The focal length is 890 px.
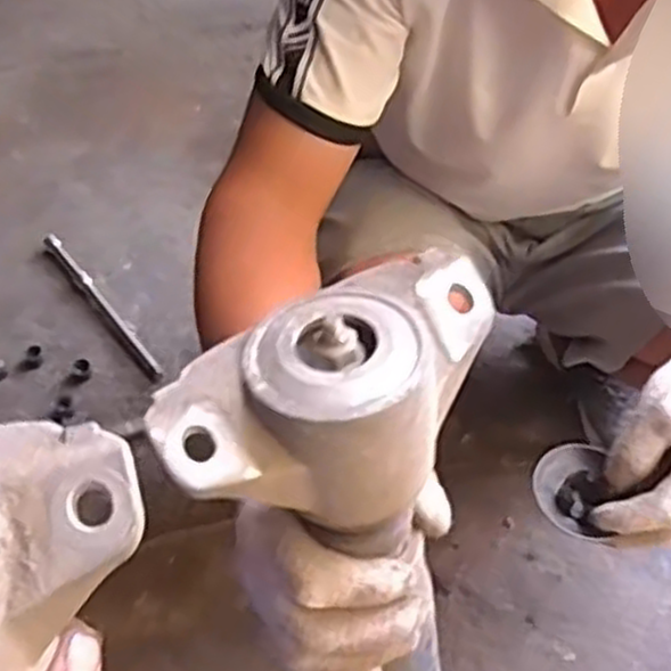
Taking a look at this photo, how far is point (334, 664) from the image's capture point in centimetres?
41.4

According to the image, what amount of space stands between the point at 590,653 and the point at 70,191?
1.149 metres

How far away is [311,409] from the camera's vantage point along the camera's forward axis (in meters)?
0.315

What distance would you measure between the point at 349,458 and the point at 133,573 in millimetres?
819

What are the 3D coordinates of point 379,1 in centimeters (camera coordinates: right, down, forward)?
(3.0, -22.5, 60.5)

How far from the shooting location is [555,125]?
0.676 meters

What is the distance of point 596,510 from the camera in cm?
57.9

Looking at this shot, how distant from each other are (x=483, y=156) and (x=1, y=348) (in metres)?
0.896

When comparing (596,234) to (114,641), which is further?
(114,641)

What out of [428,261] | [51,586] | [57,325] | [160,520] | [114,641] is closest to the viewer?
[51,586]

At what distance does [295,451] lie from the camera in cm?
32.6

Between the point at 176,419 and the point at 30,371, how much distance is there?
1054mm

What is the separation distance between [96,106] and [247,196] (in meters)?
1.178

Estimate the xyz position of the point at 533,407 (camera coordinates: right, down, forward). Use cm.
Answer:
(25.4, 9.2, 112.4)

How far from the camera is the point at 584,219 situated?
884 mm

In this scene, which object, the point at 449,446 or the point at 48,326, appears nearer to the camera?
the point at 449,446

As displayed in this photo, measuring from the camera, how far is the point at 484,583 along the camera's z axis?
40.26 inches

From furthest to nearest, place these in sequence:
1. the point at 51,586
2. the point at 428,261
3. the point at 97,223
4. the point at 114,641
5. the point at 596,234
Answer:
the point at 97,223 → the point at 114,641 → the point at 596,234 → the point at 428,261 → the point at 51,586

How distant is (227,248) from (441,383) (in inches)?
12.83

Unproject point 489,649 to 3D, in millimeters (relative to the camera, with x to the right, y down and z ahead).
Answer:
(166, 339, 940)

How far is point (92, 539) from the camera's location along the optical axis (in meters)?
0.266

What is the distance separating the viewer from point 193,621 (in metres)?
1.146

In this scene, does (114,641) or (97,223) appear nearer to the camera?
(114,641)
